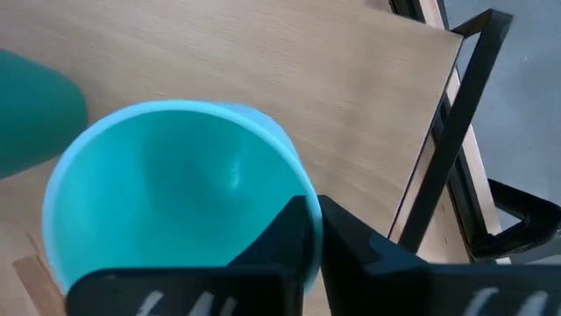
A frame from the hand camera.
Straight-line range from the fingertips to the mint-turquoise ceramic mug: 2.9 inches.
